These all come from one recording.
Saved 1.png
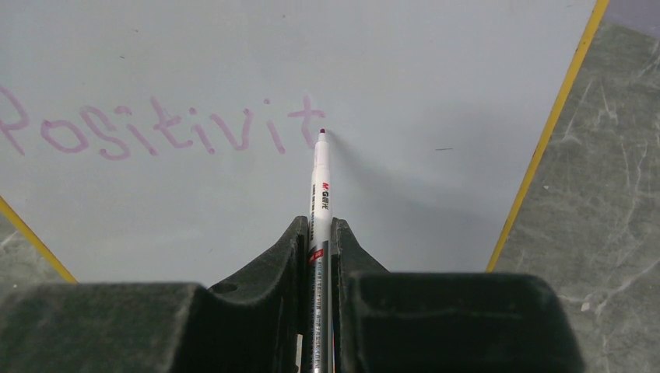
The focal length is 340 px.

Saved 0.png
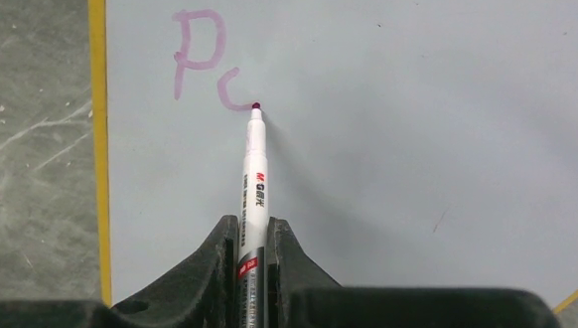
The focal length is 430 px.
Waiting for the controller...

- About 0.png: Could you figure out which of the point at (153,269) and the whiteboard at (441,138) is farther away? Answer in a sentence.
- In terms of distance to the camera, between the point at (153,269) and the whiteboard at (441,138) the larger belongs to the point at (153,269).
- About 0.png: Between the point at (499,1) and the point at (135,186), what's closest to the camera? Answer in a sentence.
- Between the point at (499,1) and the point at (135,186), the one closer to the camera is the point at (499,1).
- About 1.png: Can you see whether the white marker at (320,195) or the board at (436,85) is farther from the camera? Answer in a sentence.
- Out of the white marker at (320,195) and the board at (436,85), the one further from the camera is the board.
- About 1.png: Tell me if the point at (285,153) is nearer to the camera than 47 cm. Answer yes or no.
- Yes.
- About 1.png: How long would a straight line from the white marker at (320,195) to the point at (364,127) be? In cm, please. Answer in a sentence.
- From the white marker at (320,195) to the point at (364,127) it is 6.4 cm.
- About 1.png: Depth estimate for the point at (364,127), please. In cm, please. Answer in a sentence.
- The point at (364,127) is at a depth of 19.5 cm.
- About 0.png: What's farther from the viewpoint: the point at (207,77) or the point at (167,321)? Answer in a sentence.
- Comparing the point at (167,321) and the point at (207,77), the more distant object is the point at (207,77).
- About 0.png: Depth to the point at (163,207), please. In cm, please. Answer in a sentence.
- In camera coordinates, the point at (163,207) has a depth of 22.7 cm.
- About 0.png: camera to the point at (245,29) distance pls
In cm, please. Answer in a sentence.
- Measured from the camera, the point at (245,29) is 16.8 cm away.
